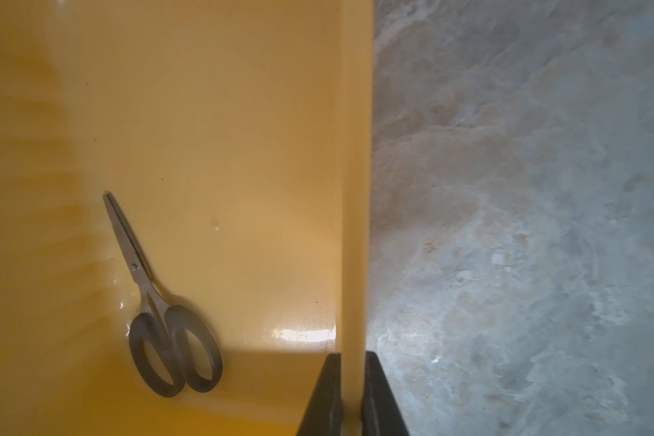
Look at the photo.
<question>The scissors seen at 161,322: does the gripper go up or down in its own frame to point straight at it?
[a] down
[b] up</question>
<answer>a</answer>
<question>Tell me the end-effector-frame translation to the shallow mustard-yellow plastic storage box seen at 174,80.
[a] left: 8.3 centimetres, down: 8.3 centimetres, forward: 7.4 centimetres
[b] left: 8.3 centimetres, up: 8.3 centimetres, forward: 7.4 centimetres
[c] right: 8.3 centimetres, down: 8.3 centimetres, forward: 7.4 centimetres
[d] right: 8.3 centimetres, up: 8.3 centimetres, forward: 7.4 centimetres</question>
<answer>b</answer>
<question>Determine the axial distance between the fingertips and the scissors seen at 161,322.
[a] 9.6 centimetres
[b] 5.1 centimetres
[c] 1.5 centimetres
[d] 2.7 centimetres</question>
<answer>b</answer>
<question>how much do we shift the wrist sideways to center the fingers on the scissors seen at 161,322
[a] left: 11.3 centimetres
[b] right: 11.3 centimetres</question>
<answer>a</answer>
